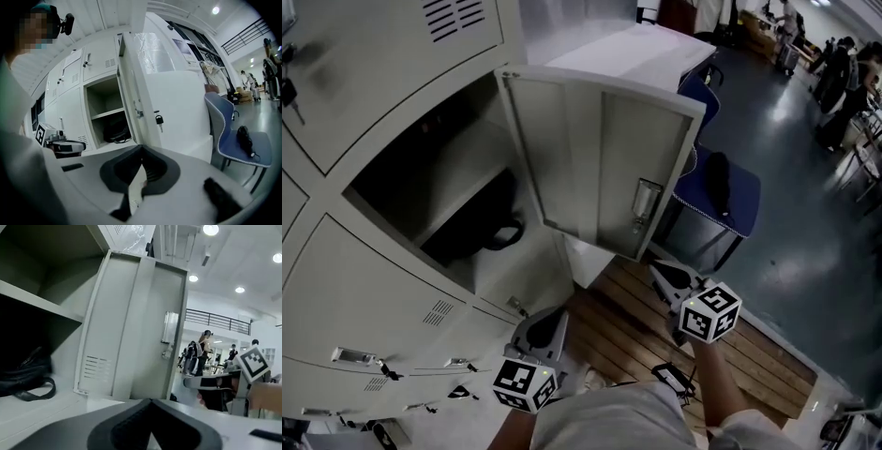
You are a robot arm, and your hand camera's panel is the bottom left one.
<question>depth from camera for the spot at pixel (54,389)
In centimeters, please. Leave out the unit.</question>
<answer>21.1</answer>
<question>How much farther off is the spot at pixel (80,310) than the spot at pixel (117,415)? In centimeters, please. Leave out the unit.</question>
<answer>26.1</answer>
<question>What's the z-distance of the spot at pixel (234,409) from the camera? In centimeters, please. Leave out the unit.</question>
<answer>15.3</answer>
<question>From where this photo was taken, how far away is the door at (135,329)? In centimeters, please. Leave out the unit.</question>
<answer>24.9</answer>
